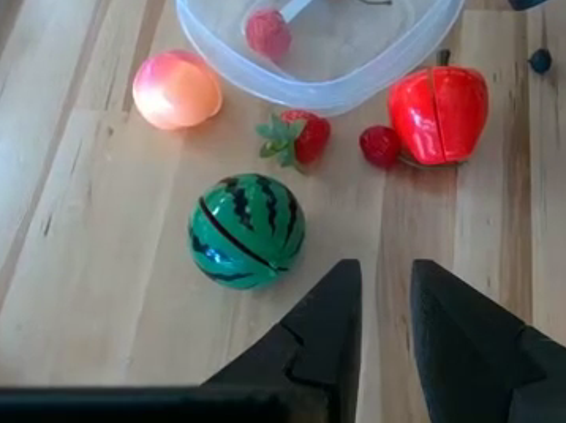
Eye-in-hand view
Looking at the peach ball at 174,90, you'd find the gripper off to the right in this shot.
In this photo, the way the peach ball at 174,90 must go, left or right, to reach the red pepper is right.
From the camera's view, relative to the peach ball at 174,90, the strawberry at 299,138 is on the right.
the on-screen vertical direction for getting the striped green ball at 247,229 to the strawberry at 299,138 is up
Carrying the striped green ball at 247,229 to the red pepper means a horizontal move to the right in the frame.
